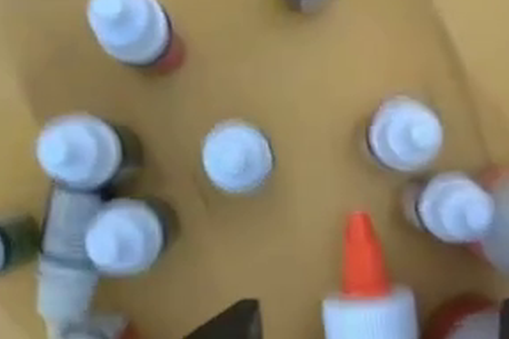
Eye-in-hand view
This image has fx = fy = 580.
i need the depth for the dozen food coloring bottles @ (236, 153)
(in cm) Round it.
14 cm
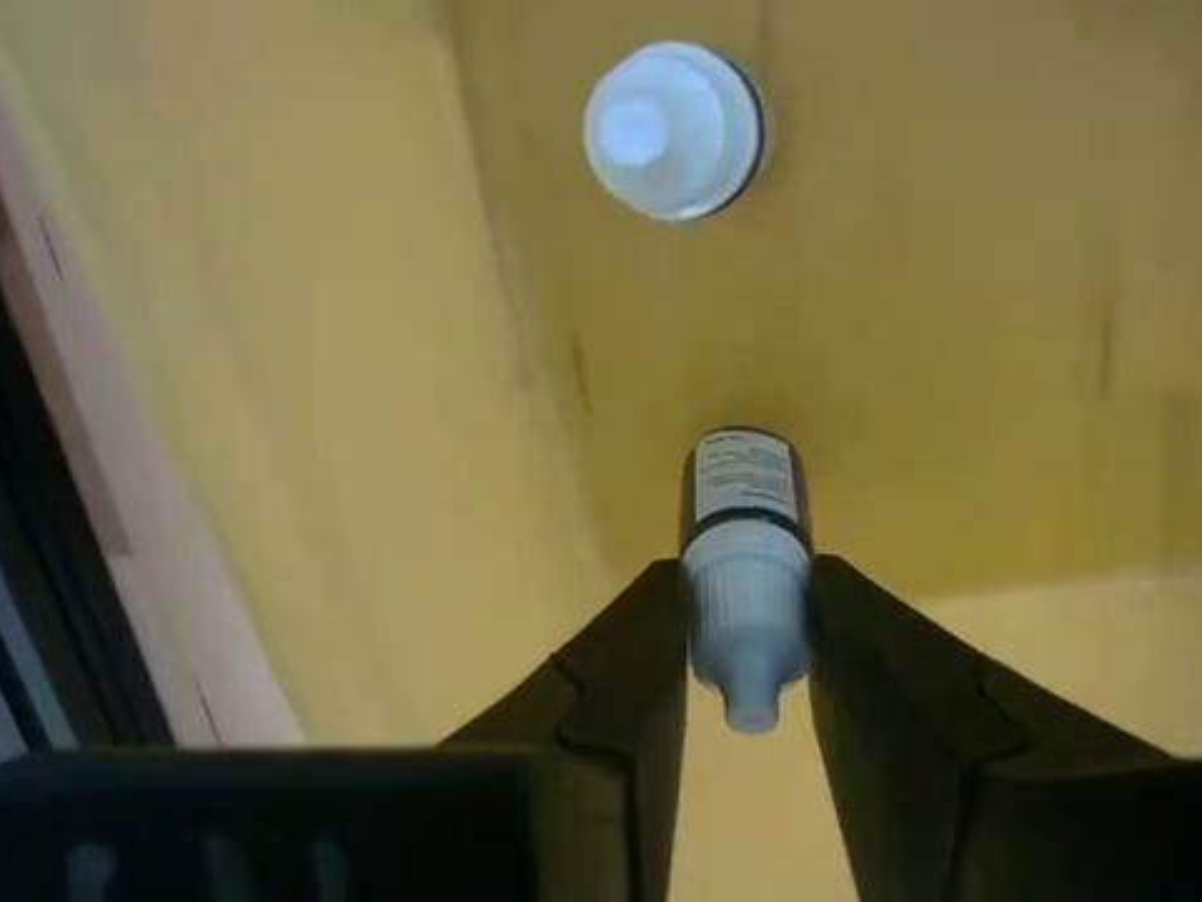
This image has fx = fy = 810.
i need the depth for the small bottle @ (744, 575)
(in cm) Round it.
10 cm
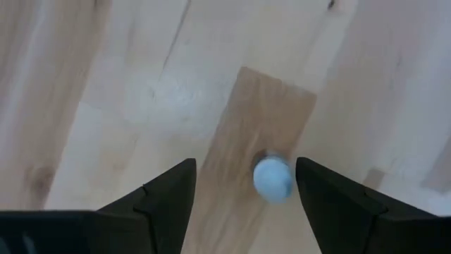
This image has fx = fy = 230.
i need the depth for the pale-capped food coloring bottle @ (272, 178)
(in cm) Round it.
11 cm
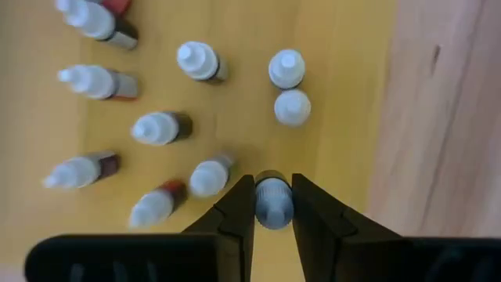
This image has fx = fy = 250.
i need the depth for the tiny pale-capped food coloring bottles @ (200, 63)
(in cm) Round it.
12 cm
